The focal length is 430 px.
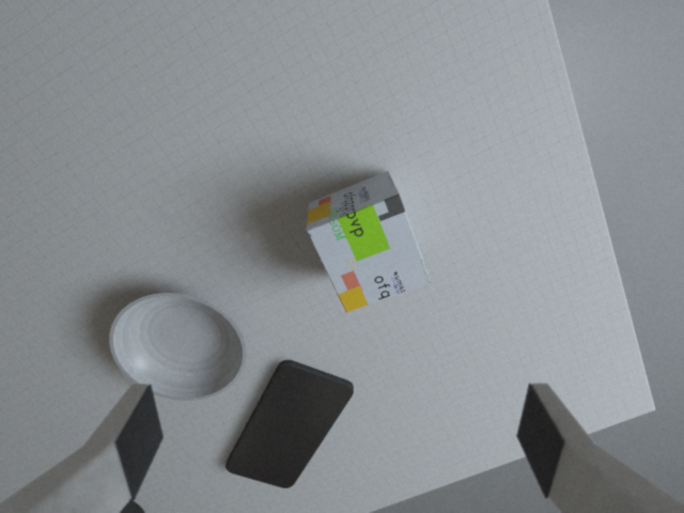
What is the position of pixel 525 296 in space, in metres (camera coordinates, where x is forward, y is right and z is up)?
(0.374, 0.159, -0.035)

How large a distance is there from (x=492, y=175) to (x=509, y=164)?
0.015 metres

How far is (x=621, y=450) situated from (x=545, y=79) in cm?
154.3

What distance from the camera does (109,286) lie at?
35.7 cm

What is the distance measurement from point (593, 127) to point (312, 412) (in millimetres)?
895

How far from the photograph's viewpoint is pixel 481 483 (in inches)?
57.14

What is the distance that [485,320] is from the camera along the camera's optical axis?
384 millimetres

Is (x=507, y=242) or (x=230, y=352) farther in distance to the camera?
(x=230, y=352)

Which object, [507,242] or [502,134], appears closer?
[502,134]

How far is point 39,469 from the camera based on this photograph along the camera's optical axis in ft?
1.474

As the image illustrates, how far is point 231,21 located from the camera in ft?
0.904

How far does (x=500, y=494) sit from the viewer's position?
1479 millimetres

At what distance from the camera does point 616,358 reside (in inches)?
16.06

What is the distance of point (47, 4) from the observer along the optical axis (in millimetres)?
268

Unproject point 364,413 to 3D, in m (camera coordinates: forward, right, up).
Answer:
(0.428, 0.023, -0.156)

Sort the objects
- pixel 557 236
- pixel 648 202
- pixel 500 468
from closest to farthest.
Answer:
1. pixel 557 236
2. pixel 648 202
3. pixel 500 468

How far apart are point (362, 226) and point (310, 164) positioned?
72mm
